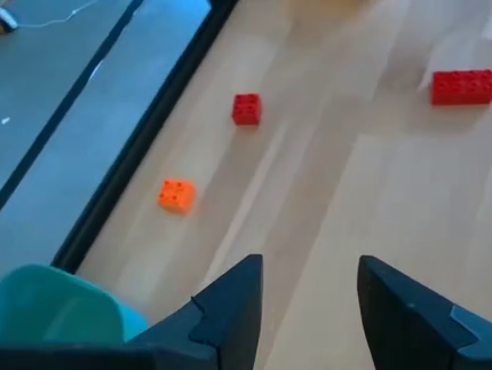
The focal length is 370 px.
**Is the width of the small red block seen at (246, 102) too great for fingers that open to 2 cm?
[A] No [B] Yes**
B

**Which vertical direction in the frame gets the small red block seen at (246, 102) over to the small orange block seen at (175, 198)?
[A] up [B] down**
B

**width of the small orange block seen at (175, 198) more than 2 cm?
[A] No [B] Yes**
B

